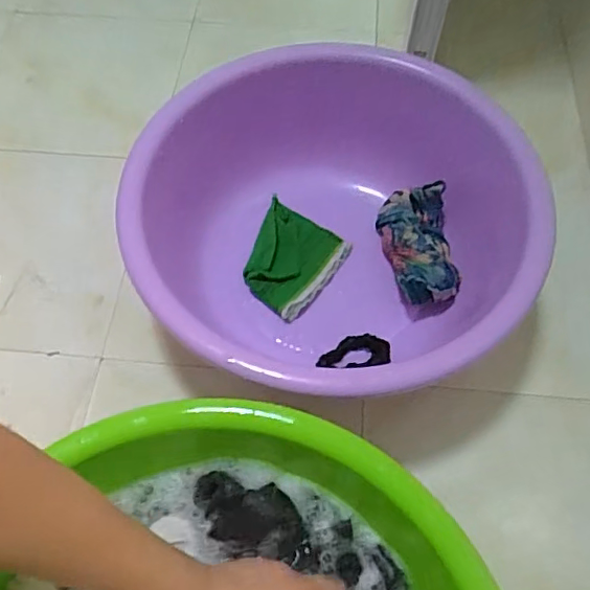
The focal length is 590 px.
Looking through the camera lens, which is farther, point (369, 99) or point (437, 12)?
point (437, 12)

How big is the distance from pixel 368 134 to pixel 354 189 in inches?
2.75

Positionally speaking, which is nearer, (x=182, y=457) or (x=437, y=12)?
(x=182, y=457)

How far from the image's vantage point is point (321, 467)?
530 mm

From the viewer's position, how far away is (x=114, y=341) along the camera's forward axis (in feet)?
2.183

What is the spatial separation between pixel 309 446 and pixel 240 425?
0.193 feet

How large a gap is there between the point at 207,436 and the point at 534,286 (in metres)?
0.315

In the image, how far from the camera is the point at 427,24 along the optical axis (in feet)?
2.743

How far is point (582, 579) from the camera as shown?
571mm

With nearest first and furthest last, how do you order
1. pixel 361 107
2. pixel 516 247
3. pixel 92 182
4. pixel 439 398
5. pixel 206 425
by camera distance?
pixel 206 425
pixel 516 247
pixel 439 398
pixel 361 107
pixel 92 182

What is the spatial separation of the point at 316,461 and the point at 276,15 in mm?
791

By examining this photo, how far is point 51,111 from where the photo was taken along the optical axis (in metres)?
0.871

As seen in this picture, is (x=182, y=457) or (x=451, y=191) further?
(x=451, y=191)

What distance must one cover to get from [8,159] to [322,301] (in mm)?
488

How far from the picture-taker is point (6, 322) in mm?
704

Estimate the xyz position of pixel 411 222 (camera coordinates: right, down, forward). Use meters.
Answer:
(0.135, -0.084, 0.681)

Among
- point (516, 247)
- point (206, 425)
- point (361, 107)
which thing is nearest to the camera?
point (206, 425)

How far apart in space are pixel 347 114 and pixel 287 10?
1.316 feet

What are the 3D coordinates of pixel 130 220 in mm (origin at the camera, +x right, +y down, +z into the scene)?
(-160, -73, 573)

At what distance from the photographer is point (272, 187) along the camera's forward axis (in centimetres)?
75.8

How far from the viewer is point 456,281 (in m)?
0.678

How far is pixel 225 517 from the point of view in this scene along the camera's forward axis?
1.637 ft

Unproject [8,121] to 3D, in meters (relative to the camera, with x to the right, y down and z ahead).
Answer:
(-0.414, -0.250, 0.854)
